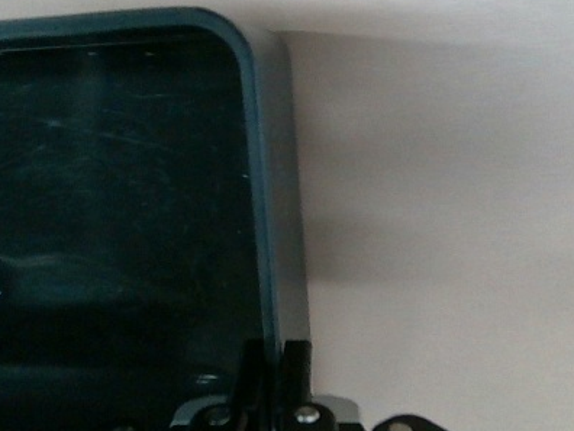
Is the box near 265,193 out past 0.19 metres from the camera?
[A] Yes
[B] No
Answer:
[B] No
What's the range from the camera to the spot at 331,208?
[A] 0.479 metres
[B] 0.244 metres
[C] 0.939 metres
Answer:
[B] 0.244 metres
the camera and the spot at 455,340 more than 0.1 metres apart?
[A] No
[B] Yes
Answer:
[B] Yes
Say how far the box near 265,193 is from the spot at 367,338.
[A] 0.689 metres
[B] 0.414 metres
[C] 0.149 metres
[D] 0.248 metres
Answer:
[C] 0.149 metres
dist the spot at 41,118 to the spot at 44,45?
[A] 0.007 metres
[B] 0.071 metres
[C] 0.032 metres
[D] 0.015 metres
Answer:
[C] 0.032 metres
